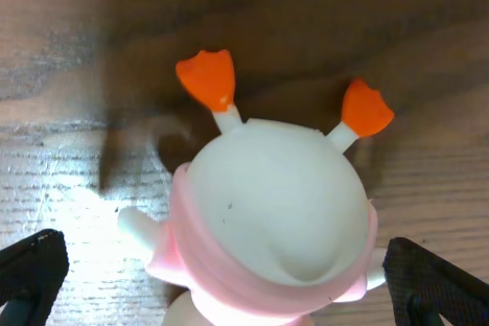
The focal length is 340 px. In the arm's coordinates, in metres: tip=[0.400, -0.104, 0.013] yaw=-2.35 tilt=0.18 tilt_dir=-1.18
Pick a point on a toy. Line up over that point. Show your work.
Toy: pixel (261, 241)
Where the gripper would land: (221, 260)
Gap right in the image ≈ 0.008 m
Gap up in the image ≈ 0.016 m
Image right, in the arm's axes = (cos(yaw), sin(yaw)) = (cos(-2.35), sin(-2.35)) = (-0.703, -0.711)
Image up, in the arm's axes = (-sin(yaw), cos(yaw)) = (0.711, -0.703)
Move = gap right × image right + gap up × image up = 0.008 × (-0.703, -0.711) + 0.016 × (0.711, -0.703) = (0.006, -0.017) m
Goal = tip + move = (0.400, -0.104) + (0.006, -0.017) = (0.406, -0.121) m
Length of the move = √(0.006² + (-0.017)²) = 0.018 m
Lined up before moving (within 0.02 m)? 0.018 < 0.02, so yes
